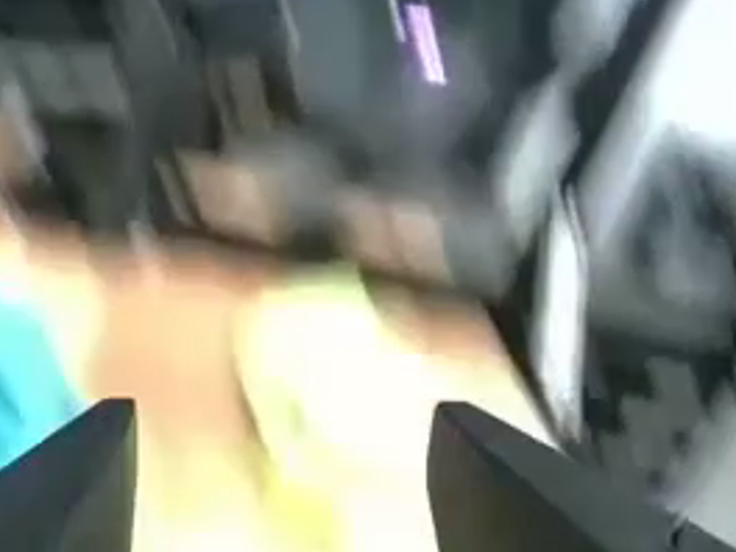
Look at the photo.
Q1. What's the camera depth reading for the spot at pixel 533,79 (inches)? Format: JSON
A1. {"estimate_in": 28.4}

Q2. Guess how far the spot at pixel 466,533 is from the lens. [inches] Format: JSON
A2. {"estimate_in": 4.1}

Q3. Which is closer: the spot at pixel 213,333, the spot at pixel 4,503? Format: JSON
A3. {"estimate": "spot at pixel 4,503"}

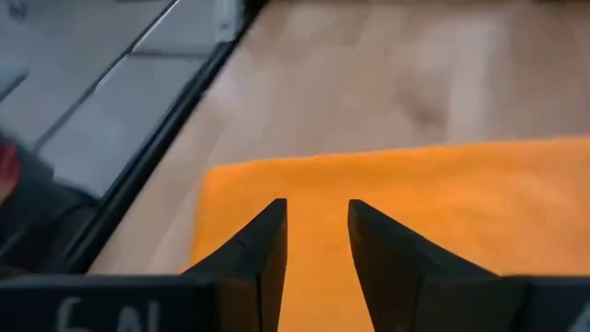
Q4. What's the camera depth reading for the spot at pixel 337,49 (inches)? Format: JSON
A4. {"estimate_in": 12.3}

Q5. Guess how far the spot at pixel 151,205 is from the lens. [inches] Format: JSON
A5. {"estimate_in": 9.6}

Q6. Which is closer: the spot at pixel 111,262, the spot at pixel 531,217? Format: JSON
A6. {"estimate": "spot at pixel 531,217"}

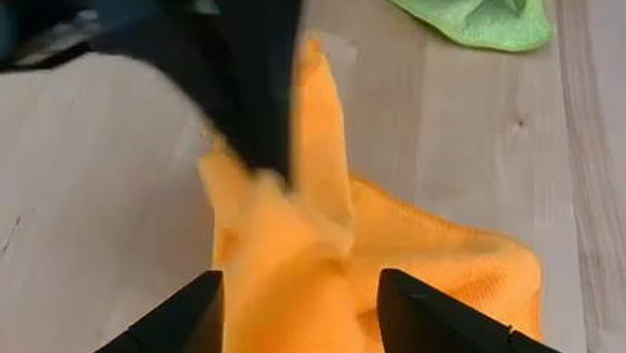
Q7. What's the camera depth reading for the spot at pixel 25,156 (inches)? Format: JSON
A7. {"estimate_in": 10.2}

Q8. Guess how far the spot at pixel 559,330 is from the lens. [inches] Format: JSON
A8. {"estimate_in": 10.0}

Q9. Which is closer: the spot at pixel 24,324, the spot at pixel 24,99? Format: JSON
A9. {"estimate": "spot at pixel 24,324"}

